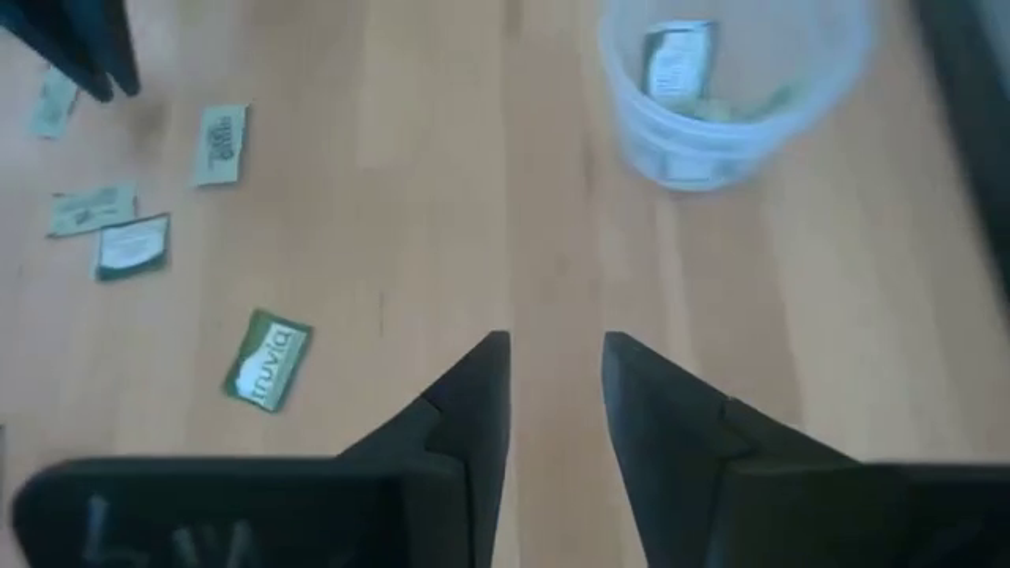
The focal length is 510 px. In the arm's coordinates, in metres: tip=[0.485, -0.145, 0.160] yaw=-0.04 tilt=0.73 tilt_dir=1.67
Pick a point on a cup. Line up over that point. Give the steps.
Cup: at (729, 87)
Where the gripper would land: (563, 431)
Offset right in the image ≈ 0.098 m
Offset up in the image ≈ 0.178 m
Image right, in the arm's axes = (cos(yaw), sin(yaw)) = (cos(-0.04), sin(-0.04)) = (0.999, -0.040)
Image up, in the arm's axes = (-sin(yaw), cos(yaw)) = (0.040, 0.999)
Move = offset right × image right + offset up × image up = 0.098 × (0.999, -0.040) + 0.178 × (0.040, 0.999) = (0.105, 0.174) m
New position = tip + move = (0.485, -0.145) + (0.105, 0.174) = (0.590, 0.029) m
Length of the move = √(0.105² + 0.174²) = 0.203 m
Lined up already (within 0.02 m)? 0.203 ≥ 0.02, so no
